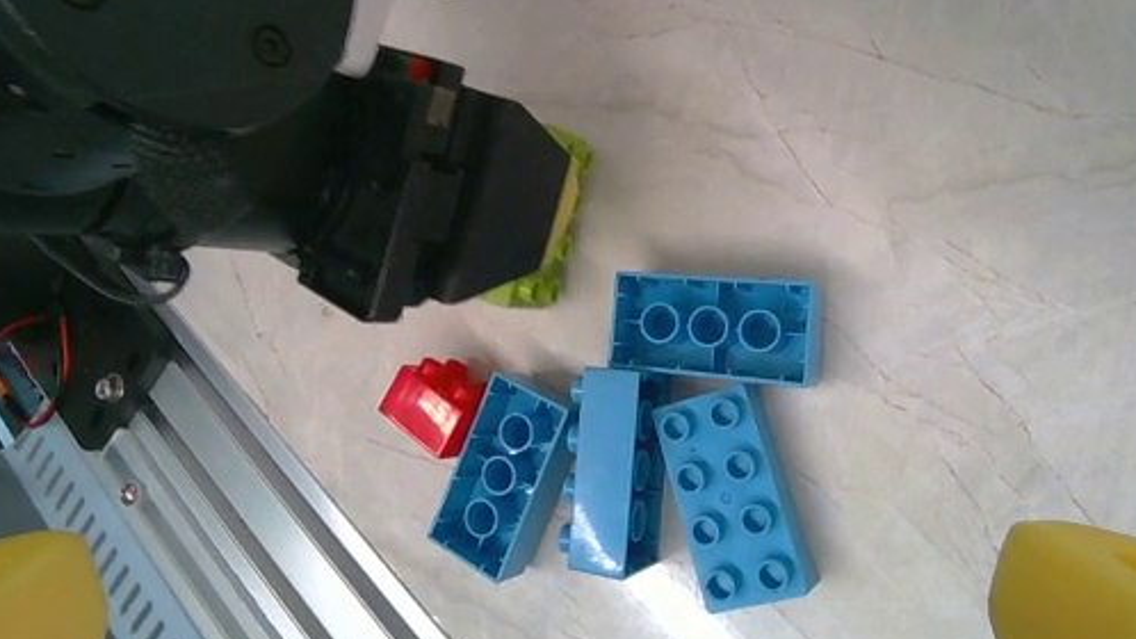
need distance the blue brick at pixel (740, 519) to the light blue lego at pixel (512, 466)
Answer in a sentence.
It comes to 7.8 centimetres.
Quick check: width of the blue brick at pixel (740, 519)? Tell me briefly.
Probably around 3.3 centimetres.
